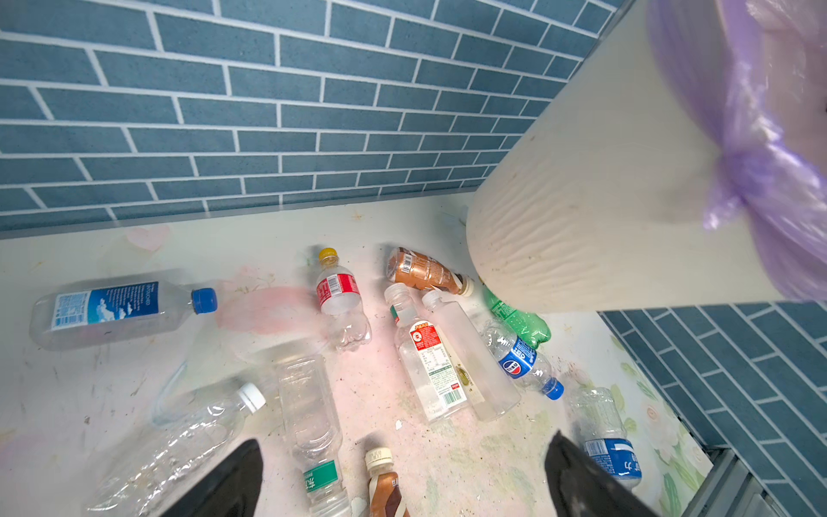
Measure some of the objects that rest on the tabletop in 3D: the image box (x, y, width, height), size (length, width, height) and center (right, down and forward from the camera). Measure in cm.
clear plastic bottle: [422, 290, 98, 131]; [19.2, 5.4, 6.6]; [7.3, 14.4, 45.5] cm
clear plastic bottle: [385, 283, 83, 139]; [19.5, 5.6, 6.0]; [0.4, 13.1, 43.8] cm
clear plastic bottle: [317, 248, 54, 102]; [15.6, 5.2, 6.3]; [-11.7, 6.4, 43.7] cm

